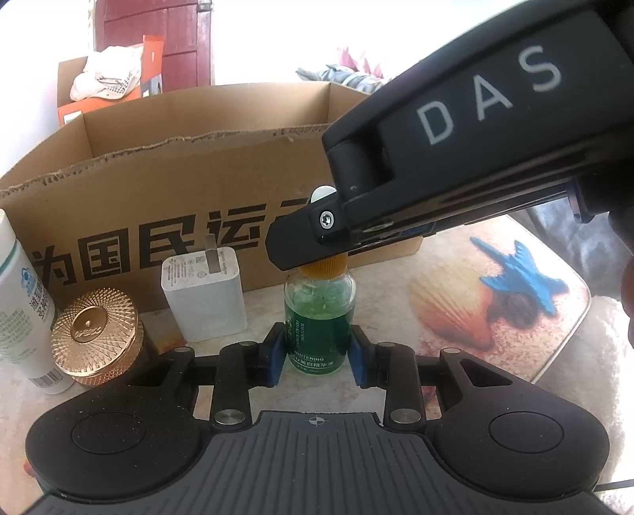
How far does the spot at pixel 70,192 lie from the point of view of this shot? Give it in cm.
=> roughly 10.4 centimetres
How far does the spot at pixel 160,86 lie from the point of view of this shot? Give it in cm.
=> roughly 114.1 centimetres
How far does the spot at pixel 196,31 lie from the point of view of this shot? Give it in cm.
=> roughly 130.2 centimetres
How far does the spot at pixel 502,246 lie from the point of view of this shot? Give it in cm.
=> roughly 27.2 centimetres
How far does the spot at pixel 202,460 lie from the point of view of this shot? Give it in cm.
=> roughly 4.6 centimetres
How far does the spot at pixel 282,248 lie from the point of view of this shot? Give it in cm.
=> roughly 10.1 centimetres
